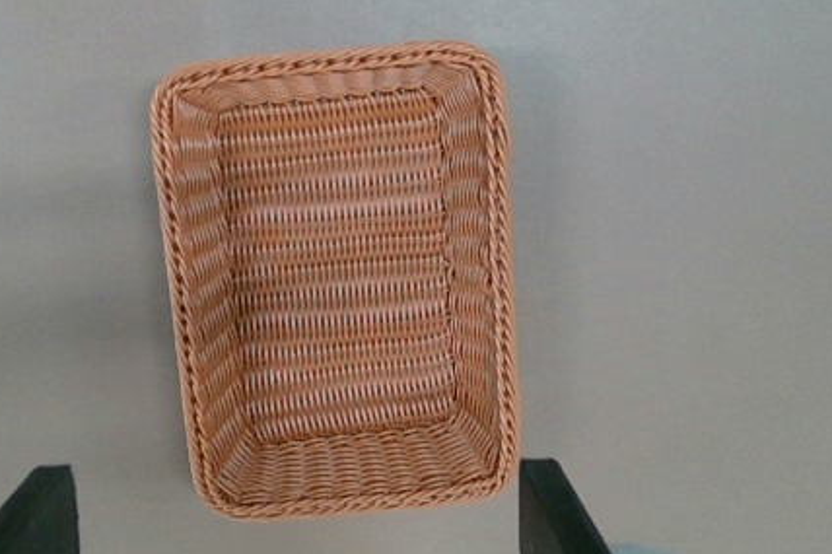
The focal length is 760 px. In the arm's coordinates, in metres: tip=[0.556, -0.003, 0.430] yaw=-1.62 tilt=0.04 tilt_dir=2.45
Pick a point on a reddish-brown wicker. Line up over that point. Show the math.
Reddish-brown wicker: pixel (333, 183)
Going straight down, the gripper lands at: (341, 198)
Gap right in the image ≈ -0.007 m
Gap up in the image ≈ 0.013 m
Image right, in the arm's axes = (cos(yaw), sin(yaw)) = (cos(-1.62), sin(-1.62)) = (-0.049, -0.999)
Image up, in the arm's axes = (-sin(yaw), cos(yaw)) = (0.999, -0.049)
Move = gap right × image right + gap up × image up = -0.007 × (-0.049, -0.999) + 0.013 × (0.999, -0.049) = (0.013, 0.006) m
Goal = tip + move = (0.556, -0.003) + (0.013, 0.006) = (0.569, 0.003) m
Distance to move = √(0.013² + 0.006²) = 0.014 m
Lined up before the move (within 0.02 m)? 0.014 < 0.02, so yes
